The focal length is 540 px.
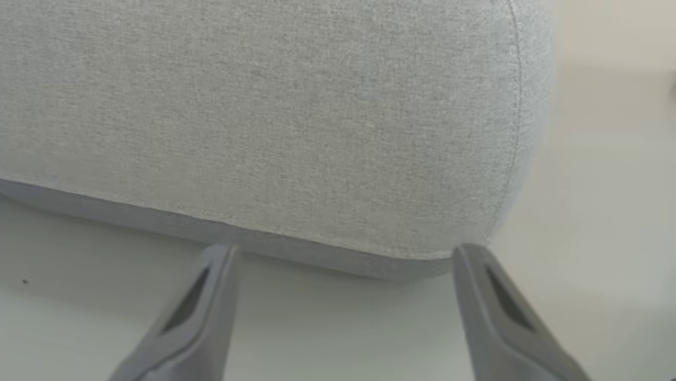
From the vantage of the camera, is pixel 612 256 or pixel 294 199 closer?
pixel 294 199

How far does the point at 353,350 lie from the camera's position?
506 millimetres

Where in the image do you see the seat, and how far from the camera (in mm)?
(206, 46), 357 mm

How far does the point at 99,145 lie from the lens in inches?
17.22

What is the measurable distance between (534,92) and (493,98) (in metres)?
0.041

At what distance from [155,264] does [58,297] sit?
0.098 meters

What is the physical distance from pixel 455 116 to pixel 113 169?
284 millimetres

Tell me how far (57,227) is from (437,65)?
0.490 meters

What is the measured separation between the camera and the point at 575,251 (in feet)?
1.977

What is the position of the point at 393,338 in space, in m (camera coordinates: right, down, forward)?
(0.052, 0.142, 0.515)

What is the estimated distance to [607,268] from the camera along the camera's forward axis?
1.917 ft

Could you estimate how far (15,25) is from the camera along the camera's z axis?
15.19 inches

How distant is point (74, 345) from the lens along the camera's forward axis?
1.686ft

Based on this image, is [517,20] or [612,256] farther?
[612,256]

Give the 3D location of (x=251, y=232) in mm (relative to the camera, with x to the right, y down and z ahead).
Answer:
(-78, 38, 487)

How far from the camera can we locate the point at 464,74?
0.337 m

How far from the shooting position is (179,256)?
587 millimetres

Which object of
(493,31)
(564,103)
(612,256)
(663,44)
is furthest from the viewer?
(663,44)
